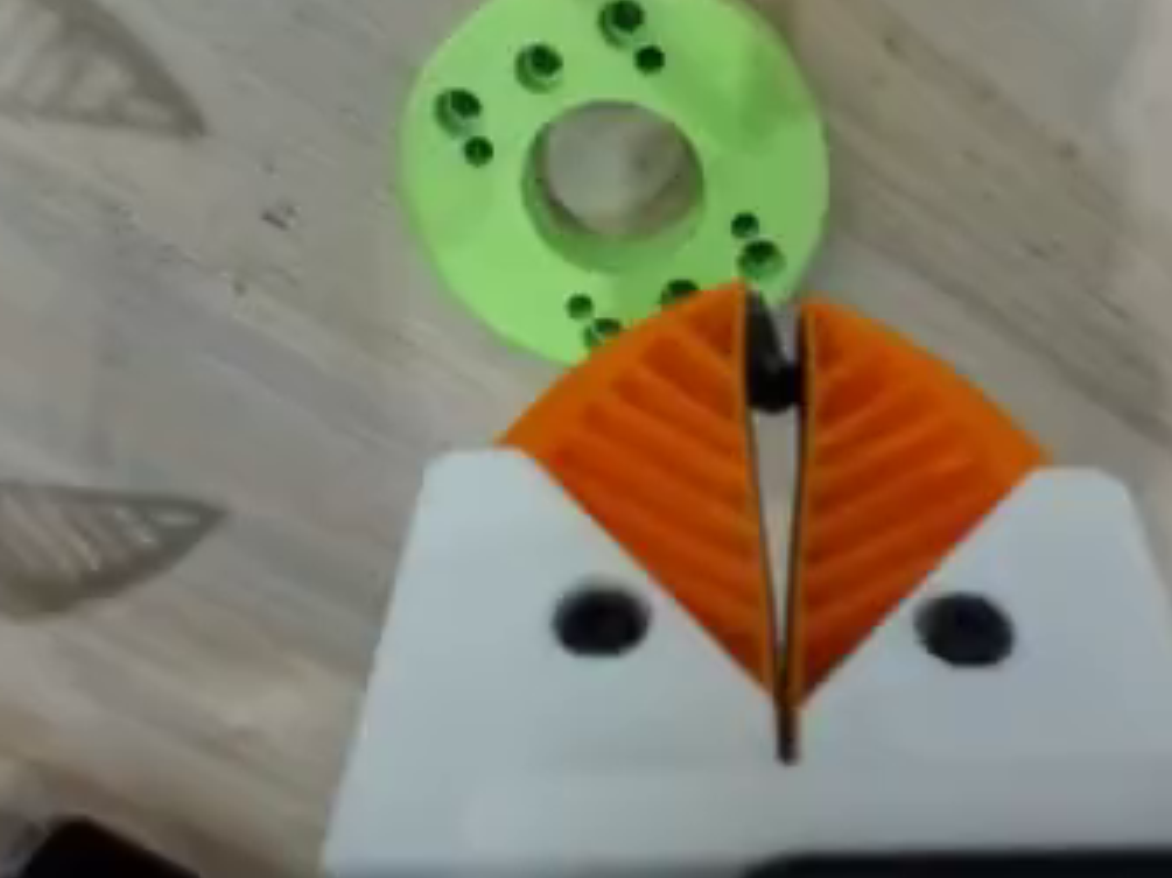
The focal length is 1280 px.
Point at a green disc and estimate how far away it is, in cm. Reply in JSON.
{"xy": [610, 29], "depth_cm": 25.3}
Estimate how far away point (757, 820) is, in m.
0.106
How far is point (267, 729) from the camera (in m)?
0.350
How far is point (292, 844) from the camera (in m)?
0.369
